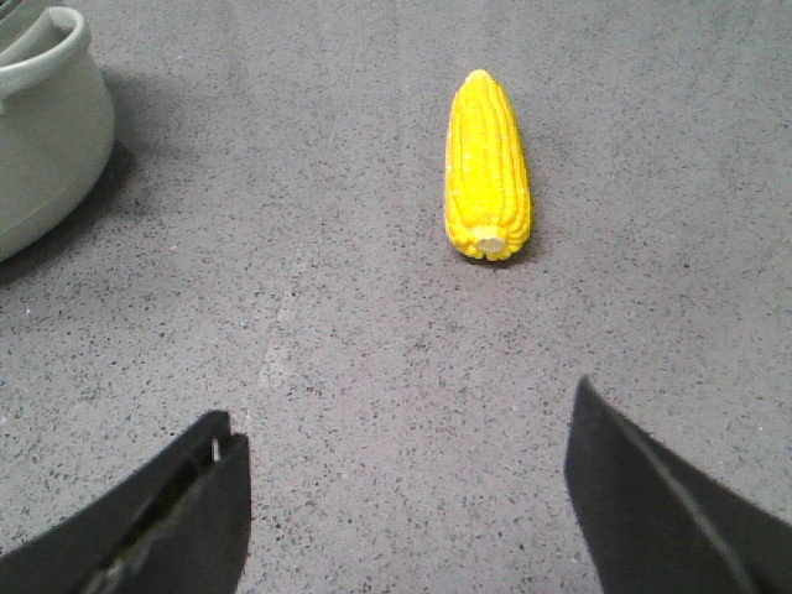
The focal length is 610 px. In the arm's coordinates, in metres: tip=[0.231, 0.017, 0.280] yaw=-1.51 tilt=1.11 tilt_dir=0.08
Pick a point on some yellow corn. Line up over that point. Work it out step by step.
Yellow corn: at (488, 198)
Where the gripper would land: below the image
Error right in the image ≈ 0.045 m
Error up in the image ≈ 0.219 m
Image right, in the arm's axes = (cos(yaw), sin(yaw)) = (cos(-1.51), sin(-1.51)) = (0.061, -0.998)
Image up, in the arm's axes = (-sin(yaw), cos(yaw)) = (0.998, 0.061)
Move = error right × image right + error up × image up = 0.045 × (0.061, -0.998) + 0.219 × (0.998, 0.061) = (0.221, -0.032) m
Goal = tip + move = (0.231, 0.017) + (0.221, -0.032) = (0.452, -0.015) m
Distance to move = √(0.221² + (-0.032)²) = 0.223 m
Lined up before the move (within 0.02 m)? 0.223 ≥ 0.02, so no
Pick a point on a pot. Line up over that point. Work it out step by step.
Pot: at (56, 105)
Where the gripper would land: below the image
Error right in the image ≈ -0.198 m
Error up in the image ≈ 0.256 m
Image right, in the arm's axes = (cos(yaw), sin(yaw)) = (cos(-1.51), sin(-1.51)) = (0.061, -0.998)
Image up, in the arm's axes = (-sin(yaw), cos(yaw)) = (0.998, 0.061)
Move = error right × image right + error up × image up = -0.198 × (0.061, -0.998) + 0.256 × (0.998, 0.061) = (0.243, 0.213) m
Goal = tip + move = (0.231, 0.017) + (0.243, 0.213) = (0.474, 0.230) m
Distance to move = √(0.243² + 0.213²) = 0.323 m
Lined up before the move (within 0.02 m)? 0.323 ≥ 0.02, so no
